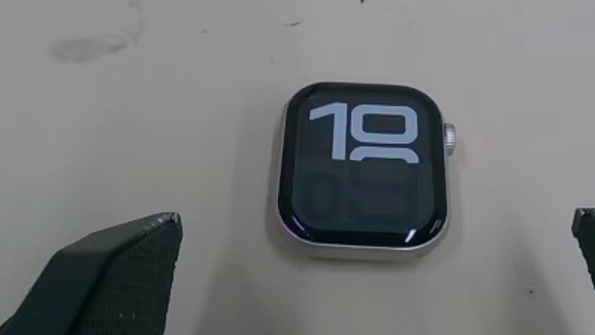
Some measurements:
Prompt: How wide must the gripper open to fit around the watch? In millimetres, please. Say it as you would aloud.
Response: Thirty-six millimetres

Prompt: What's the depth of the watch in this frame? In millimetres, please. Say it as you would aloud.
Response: One hundred twenty-six millimetres

